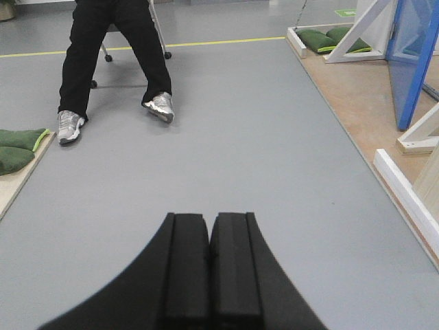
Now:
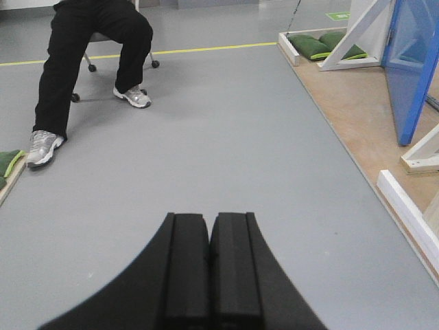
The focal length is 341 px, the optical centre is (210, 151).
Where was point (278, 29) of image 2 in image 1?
[287, 24]
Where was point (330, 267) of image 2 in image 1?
[326, 230]
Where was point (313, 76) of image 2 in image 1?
[319, 68]
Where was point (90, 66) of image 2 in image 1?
[107, 56]
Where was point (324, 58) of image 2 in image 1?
[330, 51]
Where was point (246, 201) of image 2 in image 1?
[252, 175]
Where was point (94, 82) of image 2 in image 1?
[110, 71]
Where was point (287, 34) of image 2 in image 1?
[295, 28]
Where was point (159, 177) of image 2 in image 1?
[172, 154]
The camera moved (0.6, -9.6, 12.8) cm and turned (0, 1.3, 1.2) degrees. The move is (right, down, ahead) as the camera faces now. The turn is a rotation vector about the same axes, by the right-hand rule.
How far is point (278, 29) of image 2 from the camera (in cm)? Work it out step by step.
In image 1: (287, 24)
Lens distortion: small
With the camera's turn undone = (287, 24) rotated by (0, -1.3, -1.2) degrees = (276, 23)
Disparity in y = 23 - 29 = -6 px, too small to triangulate
Depth by eye: about 322.3 cm
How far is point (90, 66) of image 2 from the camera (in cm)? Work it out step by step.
In image 1: (107, 56)
Lens distortion: small
With the camera's turn undone = (107, 56) rotated by (0, -1.3, -1.2) degrees = (97, 58)
Disparity in y = 58 - 66 = -8 px, too small to triangulate
Depth by eye: about 263.8 cm
